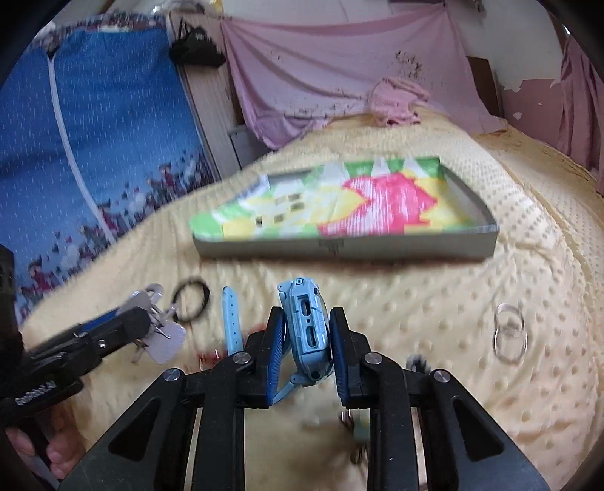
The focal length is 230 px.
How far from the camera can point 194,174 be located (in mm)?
1068

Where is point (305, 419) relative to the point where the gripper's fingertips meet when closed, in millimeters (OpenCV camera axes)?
(0, 60, -17)

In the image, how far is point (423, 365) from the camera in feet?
0.370

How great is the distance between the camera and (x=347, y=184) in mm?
387

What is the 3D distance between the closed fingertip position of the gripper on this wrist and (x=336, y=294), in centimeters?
6.7

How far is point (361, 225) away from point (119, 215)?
92.7 centimetres

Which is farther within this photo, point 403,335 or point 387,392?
point 403,335

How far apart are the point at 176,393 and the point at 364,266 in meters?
0.185

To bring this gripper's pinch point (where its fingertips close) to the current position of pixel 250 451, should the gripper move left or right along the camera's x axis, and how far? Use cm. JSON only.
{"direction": "left", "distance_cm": 3.3}

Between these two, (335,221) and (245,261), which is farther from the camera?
(335,221)

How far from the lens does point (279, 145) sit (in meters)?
1.281

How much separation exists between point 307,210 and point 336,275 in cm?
15.4

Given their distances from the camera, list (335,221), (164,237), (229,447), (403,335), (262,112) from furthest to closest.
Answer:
1. (262,112)
2. (164,237)
3. (335,221)
4. (403,335)
5. (229,447)

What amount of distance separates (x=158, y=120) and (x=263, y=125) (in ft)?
2.156

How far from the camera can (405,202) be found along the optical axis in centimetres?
30.3

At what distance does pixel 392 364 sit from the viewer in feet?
0.245

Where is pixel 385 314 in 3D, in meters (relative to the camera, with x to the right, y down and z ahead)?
(0.059, 0.043, 0.157)

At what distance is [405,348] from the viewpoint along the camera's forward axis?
5.26 inches

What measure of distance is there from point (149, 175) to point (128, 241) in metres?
0.662

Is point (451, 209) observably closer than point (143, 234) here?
Yes

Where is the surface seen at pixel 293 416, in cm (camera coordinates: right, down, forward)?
(-0.6, 9.7, 11.5)

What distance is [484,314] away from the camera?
0.429ft

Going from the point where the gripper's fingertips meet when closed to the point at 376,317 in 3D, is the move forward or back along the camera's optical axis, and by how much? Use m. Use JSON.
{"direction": "forward", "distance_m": 0.028}

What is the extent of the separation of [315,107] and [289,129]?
21.3 centimetres

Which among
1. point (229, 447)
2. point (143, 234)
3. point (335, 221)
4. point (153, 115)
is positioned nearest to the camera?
point (229, 447)

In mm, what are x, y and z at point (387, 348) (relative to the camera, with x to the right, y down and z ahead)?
(56, 62, 137)

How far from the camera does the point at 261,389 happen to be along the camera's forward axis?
0.067m
